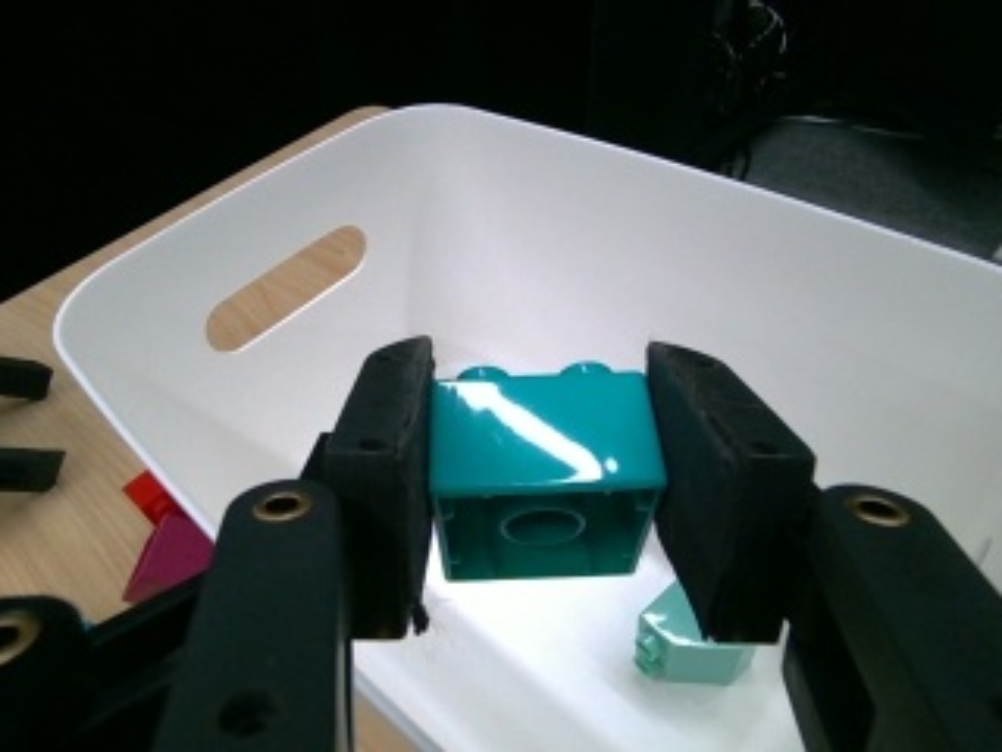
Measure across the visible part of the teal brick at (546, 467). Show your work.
Real size ≈ 3.1 cm
Edges: (543, 374), (551, 575)
Size in pixels = sqrt((551 - 543)^2 + (575 - 374)^2) = 201 px
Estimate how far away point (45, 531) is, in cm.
34.5
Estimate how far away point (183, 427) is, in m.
0.267
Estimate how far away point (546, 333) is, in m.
0.327
